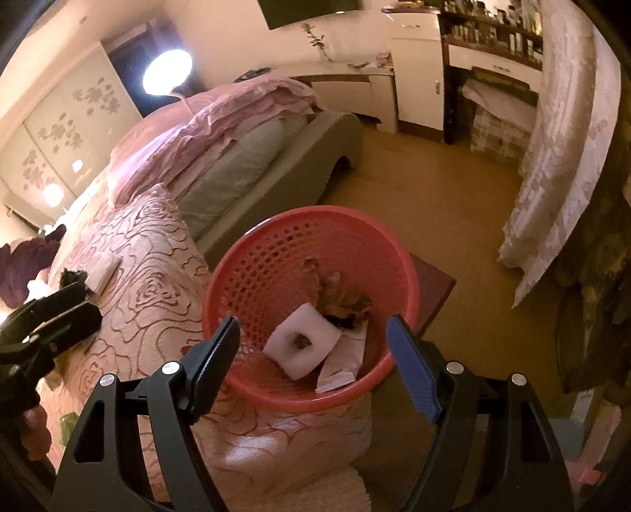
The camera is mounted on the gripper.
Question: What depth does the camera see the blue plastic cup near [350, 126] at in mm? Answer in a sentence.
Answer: I can't see the blue plastic cup here.

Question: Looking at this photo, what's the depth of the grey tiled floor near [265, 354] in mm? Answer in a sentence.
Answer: I can't answer that: there isn't a grey tiled floor in the photo.

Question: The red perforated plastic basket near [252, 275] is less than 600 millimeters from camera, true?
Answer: Yes.

